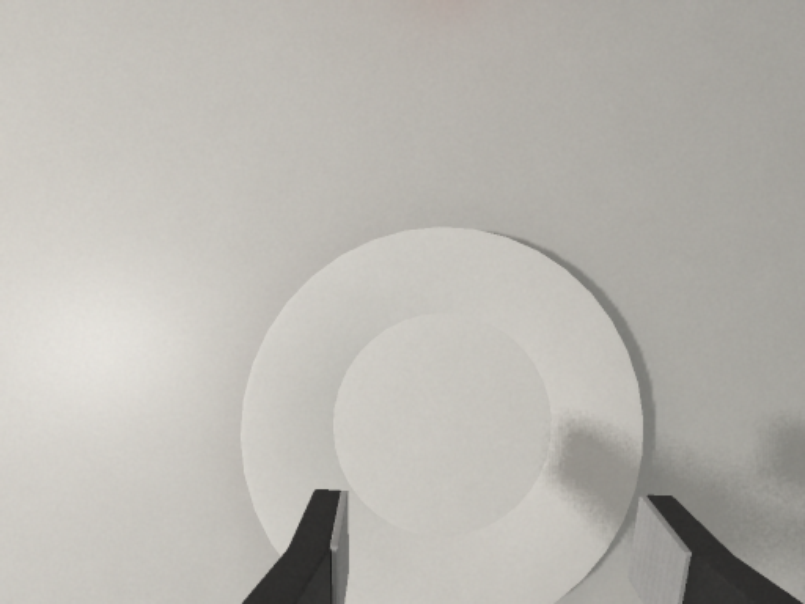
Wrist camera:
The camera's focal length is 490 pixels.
What's the spacing between the jaw tips and the plate at (447,419) (cm)? Number only.
Answer: 11.7
Point (401,222) — how far ahead of the fingertips along the approach axis (cm)? Number only.
Answer: 14.5
From the wrist cam's point of view, where is point (401,222) relative to the gripper's aim, horizontally and vertically (cm)? Number only. Count left and up as positive.
Answer: (+2.2, +6.8)
How far from the camera would you say point (396,128) is (cm)? Number only.
Answer: 25.1
